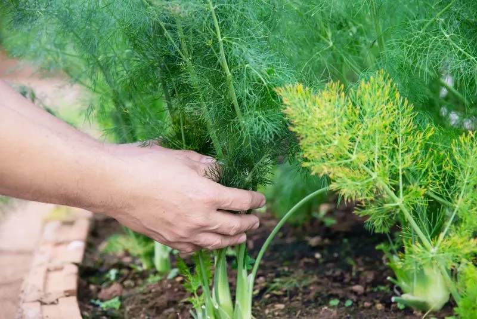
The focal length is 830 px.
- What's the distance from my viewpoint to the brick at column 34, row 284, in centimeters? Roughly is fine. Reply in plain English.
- Approximately 98 cm.
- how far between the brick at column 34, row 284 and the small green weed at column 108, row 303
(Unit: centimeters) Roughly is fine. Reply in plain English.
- They're about 9 cm apart.
